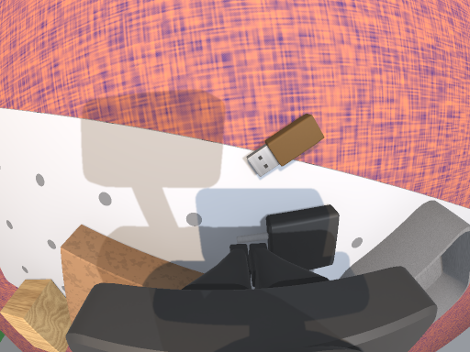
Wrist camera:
[request] Identify whether the end effector should move up or down in the wrist image to point at the cube at (39, 314).
[reply] down
[request] In the image from the wrist camera, what shift lines the gripper up on the point at (195, 182)? In inches, please.
[reply] left 1.1; up 1.4
[request] Hey, is the plug at (286, 144) within 5 inches of your fingertips right now?
[reply] yes
